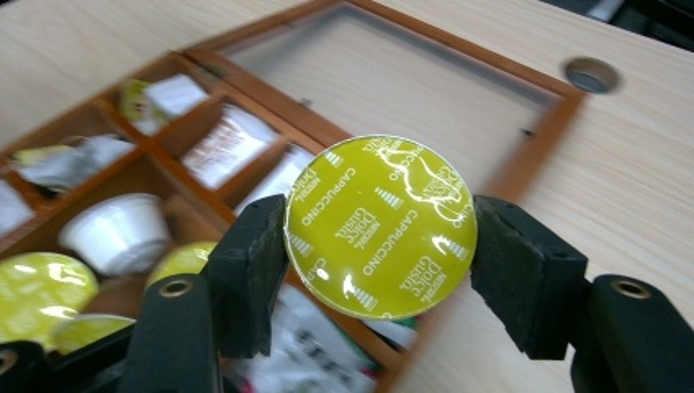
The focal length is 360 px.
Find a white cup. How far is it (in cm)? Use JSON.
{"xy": [117, 233], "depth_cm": 19.2}
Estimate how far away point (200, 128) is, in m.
0.234
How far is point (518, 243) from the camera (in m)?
0.073
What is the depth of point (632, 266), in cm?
22.0
